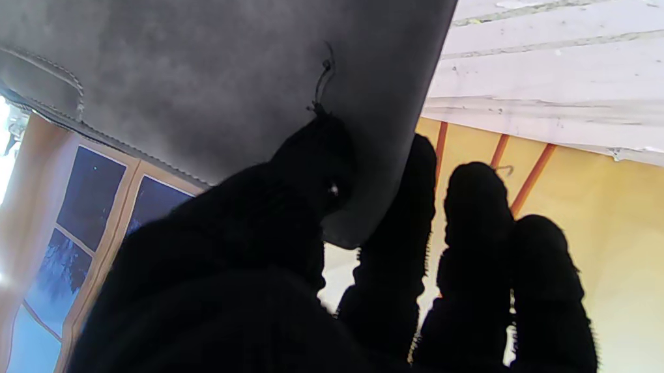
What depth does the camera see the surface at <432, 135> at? ~56.5 cm
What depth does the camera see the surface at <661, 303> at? ~38.9 cm
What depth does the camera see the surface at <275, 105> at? ~12.7 cm
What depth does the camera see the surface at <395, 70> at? ~10.9 cm
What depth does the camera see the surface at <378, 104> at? ~11.3 cm
